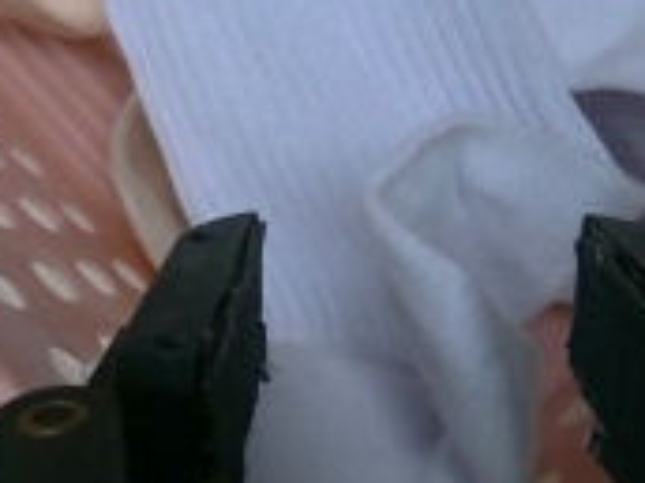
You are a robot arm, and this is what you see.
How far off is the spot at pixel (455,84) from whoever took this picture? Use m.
Roughly 0.140 m
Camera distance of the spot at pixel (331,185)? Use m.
Roughly 0.142 m
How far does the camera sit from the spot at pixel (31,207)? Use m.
Roughly 0.143 m
